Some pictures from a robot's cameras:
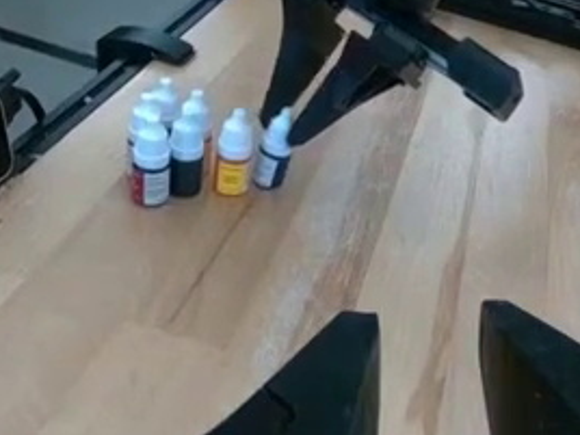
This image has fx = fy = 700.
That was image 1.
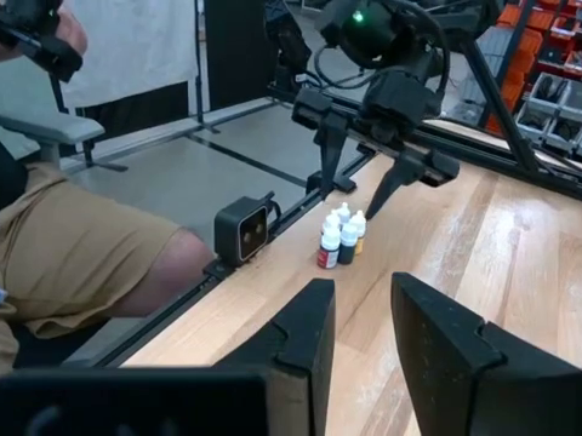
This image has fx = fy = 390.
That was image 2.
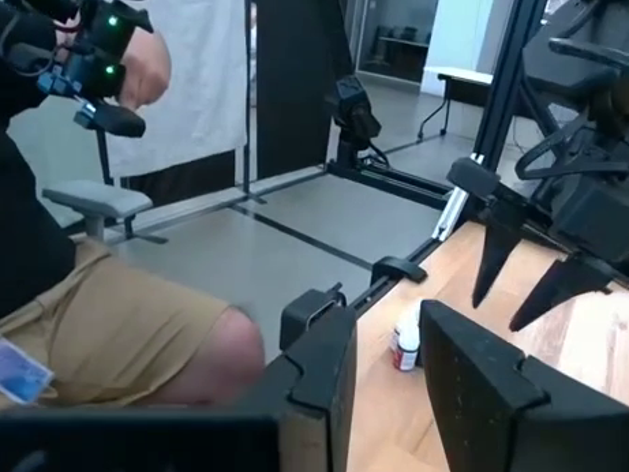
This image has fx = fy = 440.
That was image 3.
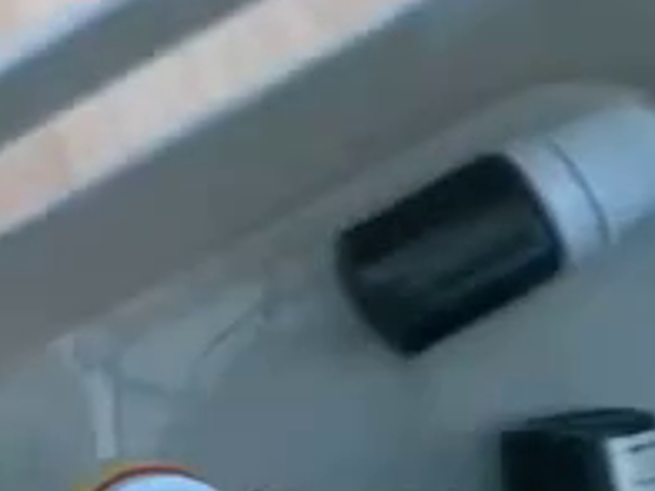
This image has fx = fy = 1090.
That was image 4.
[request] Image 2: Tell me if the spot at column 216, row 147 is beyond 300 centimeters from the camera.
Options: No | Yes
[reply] No
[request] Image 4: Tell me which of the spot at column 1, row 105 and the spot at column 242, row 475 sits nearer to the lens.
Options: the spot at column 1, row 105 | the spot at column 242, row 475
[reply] the spot at column 1, row 105
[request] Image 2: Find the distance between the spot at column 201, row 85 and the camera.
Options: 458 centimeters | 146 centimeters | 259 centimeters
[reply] 259 centimeters
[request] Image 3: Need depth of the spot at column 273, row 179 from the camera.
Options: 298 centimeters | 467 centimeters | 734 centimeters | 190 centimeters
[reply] 298 centimeters
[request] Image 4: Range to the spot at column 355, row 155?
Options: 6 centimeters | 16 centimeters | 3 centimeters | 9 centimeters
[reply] 16 centimeters
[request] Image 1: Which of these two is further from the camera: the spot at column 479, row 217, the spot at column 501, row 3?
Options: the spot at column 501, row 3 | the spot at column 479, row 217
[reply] the spot at column 501, row 3
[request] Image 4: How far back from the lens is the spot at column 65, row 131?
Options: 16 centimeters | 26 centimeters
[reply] 16 centimeters
